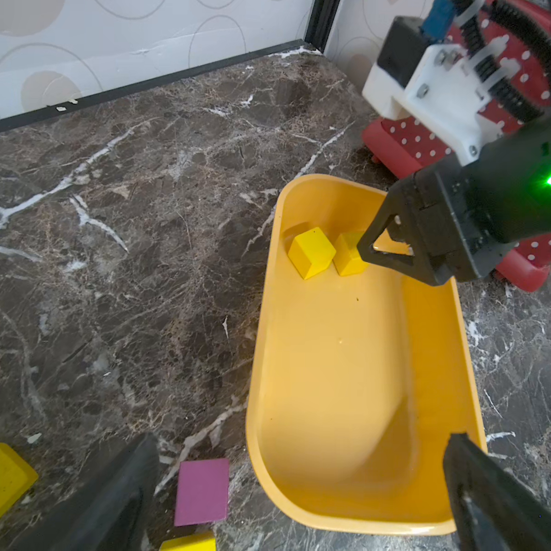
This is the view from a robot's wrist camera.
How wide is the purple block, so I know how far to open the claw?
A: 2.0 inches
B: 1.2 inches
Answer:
B
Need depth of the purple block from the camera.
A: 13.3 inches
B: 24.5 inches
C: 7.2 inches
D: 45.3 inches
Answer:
C
